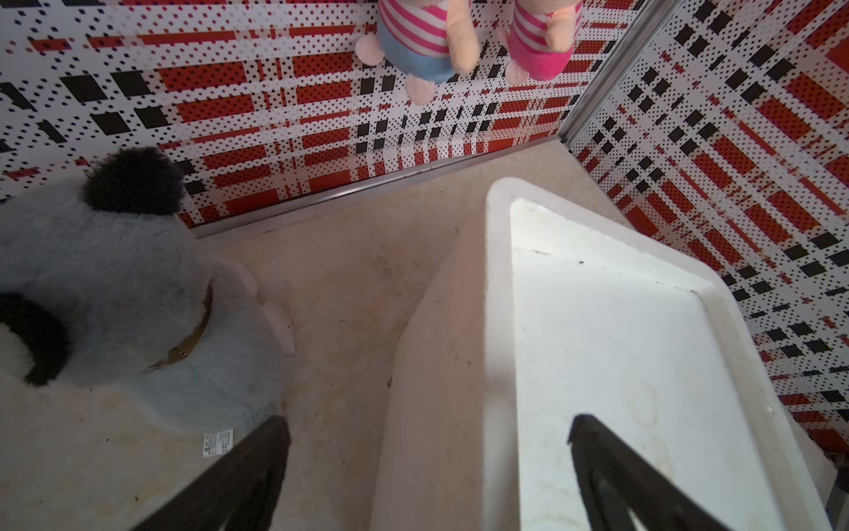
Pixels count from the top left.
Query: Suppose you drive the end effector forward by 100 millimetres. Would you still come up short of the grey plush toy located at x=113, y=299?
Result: no
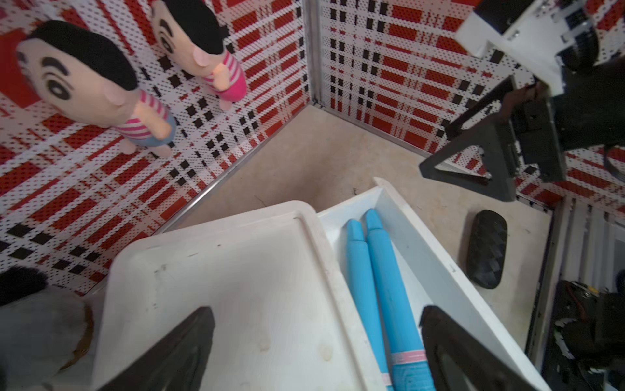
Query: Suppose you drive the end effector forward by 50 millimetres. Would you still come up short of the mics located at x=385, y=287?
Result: yes
